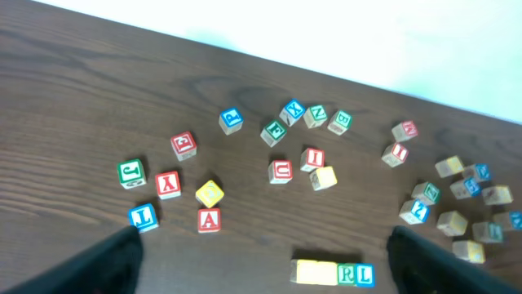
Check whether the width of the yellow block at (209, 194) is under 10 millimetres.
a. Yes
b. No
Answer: b
